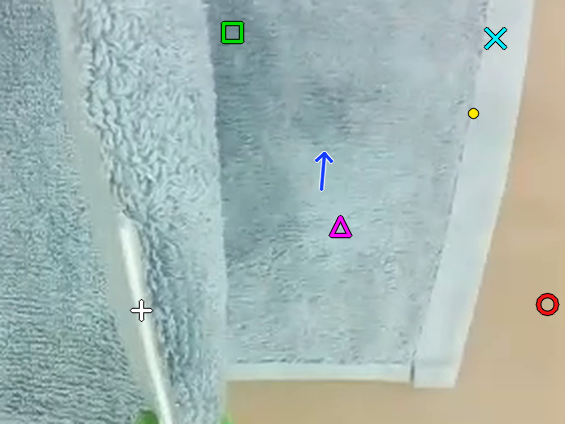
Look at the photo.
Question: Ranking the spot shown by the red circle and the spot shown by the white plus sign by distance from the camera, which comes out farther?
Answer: spot shown by the red circle

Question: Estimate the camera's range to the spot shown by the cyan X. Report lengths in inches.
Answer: 8.7

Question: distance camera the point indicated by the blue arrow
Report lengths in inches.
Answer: 8.6

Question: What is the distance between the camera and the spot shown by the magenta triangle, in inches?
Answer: 8.9

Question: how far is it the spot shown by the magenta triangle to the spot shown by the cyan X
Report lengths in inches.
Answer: 3.1

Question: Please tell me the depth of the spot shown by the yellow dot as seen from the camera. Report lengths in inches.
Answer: 9.0

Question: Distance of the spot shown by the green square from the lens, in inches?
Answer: 7.8

